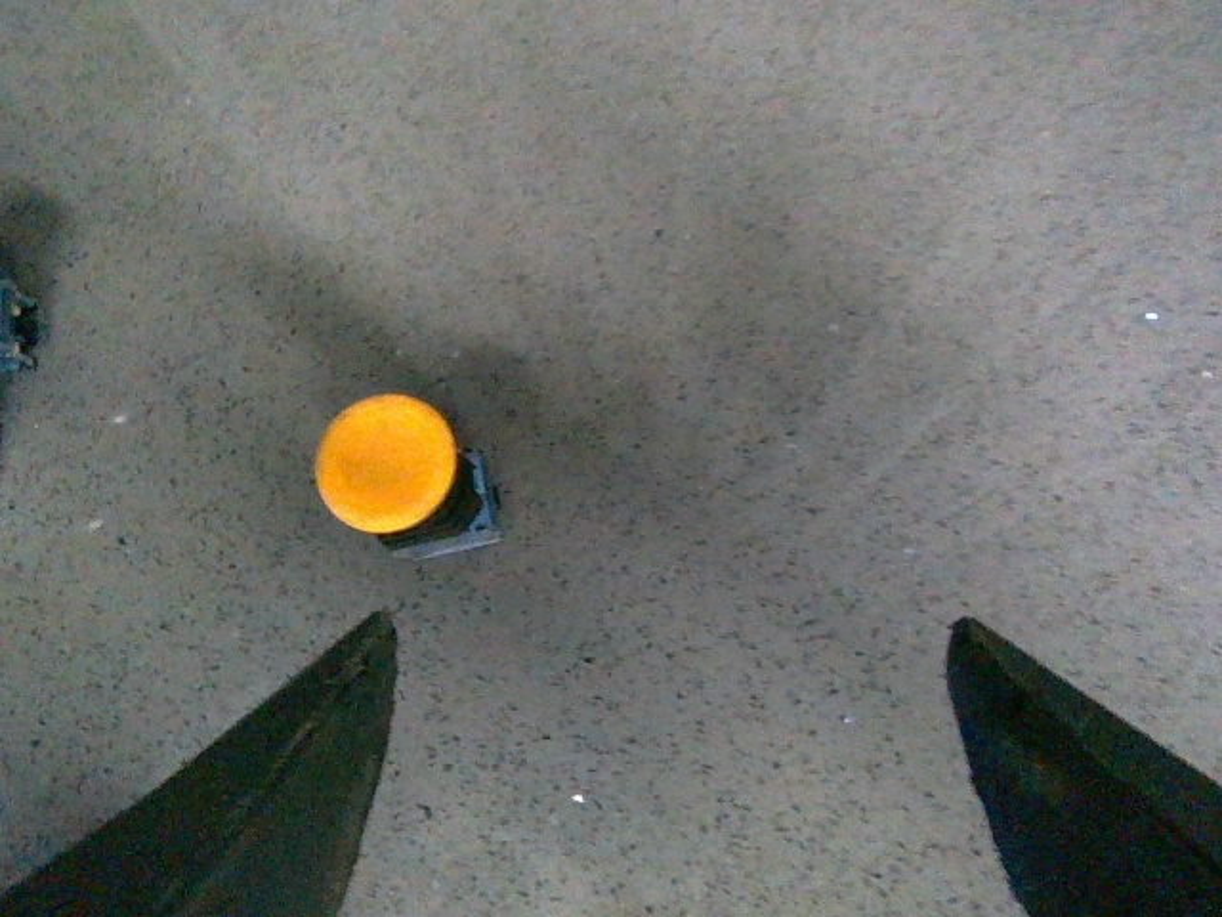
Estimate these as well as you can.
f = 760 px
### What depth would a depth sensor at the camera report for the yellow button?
0.194 meters

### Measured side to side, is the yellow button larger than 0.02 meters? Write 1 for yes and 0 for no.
1

